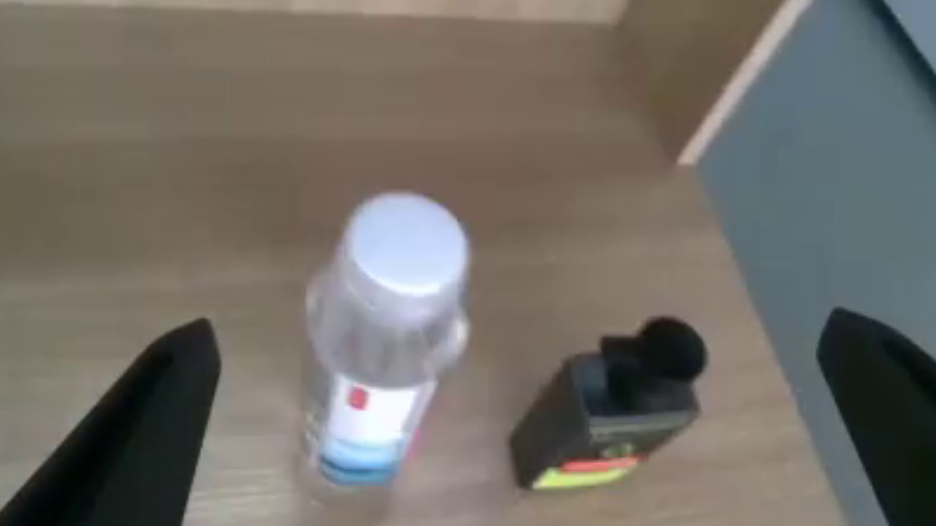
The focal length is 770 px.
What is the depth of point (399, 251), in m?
0.233
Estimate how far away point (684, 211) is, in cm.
56.1
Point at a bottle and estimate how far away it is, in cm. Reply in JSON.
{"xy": [383, 345], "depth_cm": 25.1}
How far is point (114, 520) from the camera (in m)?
0.085
